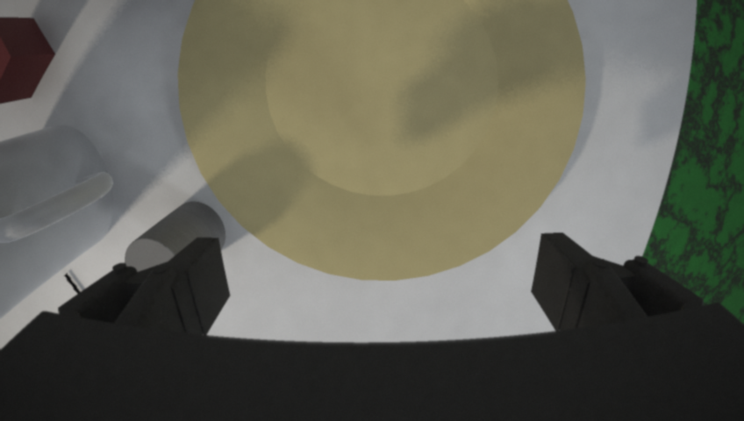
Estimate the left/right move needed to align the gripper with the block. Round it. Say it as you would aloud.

Left nineteen centimetres

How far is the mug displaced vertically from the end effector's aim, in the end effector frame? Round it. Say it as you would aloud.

Up three centimetres

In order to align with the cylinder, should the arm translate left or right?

Left

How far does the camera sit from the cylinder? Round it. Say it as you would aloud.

Fifteen centimetres

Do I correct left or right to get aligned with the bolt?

Left

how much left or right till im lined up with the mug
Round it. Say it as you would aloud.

Left sixteen centimetres

